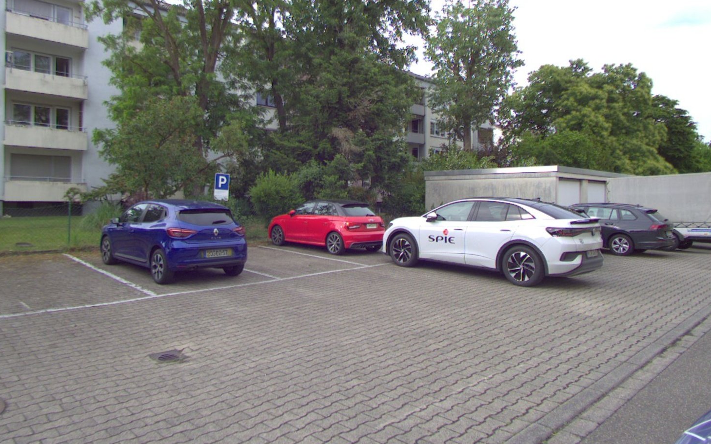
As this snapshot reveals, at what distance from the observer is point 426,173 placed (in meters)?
22.1

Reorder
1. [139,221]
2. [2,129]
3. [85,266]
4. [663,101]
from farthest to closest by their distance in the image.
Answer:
[663,101]
[2,129]
[85,266]
[139,221]

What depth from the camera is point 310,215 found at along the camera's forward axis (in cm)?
1345

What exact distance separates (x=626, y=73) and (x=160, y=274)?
1744 inches

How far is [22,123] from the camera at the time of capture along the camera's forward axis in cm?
2451

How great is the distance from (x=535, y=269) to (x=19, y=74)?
25838 mm

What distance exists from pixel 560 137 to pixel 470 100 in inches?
330

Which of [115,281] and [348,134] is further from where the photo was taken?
[348,134]

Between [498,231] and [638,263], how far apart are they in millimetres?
5282

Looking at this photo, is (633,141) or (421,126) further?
(421,126)

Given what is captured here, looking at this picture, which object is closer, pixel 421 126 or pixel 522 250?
pixel 522 250

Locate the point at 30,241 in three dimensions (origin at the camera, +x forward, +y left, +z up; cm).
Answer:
(1204, 852, -50)

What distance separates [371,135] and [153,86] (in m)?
10.7

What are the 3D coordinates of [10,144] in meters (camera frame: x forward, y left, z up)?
(22.78, 17.38, 3.75)

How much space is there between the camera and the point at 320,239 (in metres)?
13.2

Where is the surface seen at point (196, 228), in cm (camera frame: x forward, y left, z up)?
(833, 281, -11)

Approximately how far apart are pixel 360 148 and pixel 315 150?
1.80 metres

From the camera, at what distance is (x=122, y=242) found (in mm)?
9506

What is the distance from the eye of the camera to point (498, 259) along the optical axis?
960 centimetres

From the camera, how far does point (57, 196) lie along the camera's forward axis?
2449cm

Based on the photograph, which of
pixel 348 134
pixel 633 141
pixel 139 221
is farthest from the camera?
pixel 633 141

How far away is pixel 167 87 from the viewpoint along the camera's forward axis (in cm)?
1849

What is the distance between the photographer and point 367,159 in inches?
713
